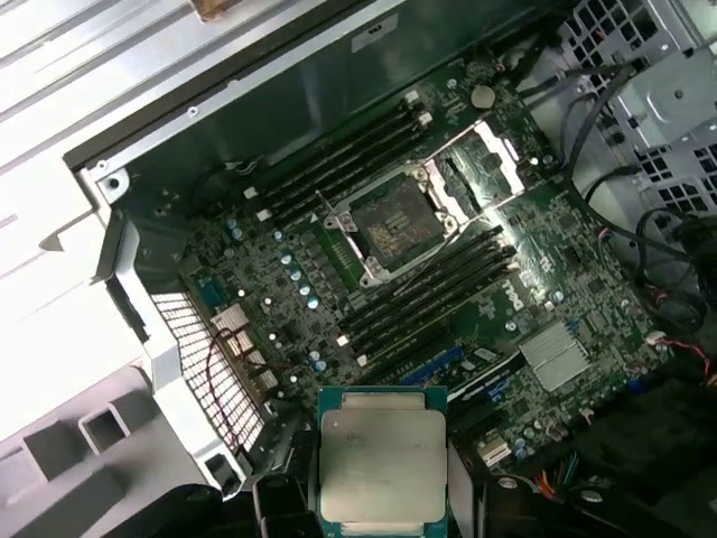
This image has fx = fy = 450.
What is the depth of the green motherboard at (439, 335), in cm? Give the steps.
Actual size: about 30.1 cm
Opposite edges: (323, 138), (512, 460)
Apparent size = sqrt((512 - 323)^2 + (460 - 138)^2) = 373 px
Distance from the camera = focal length * actual size / apparent size = 450 * 30.1 / 373 = 36.3 cm
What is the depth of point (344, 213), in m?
0.355
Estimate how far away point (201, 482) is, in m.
0.369
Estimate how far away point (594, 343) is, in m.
0.365
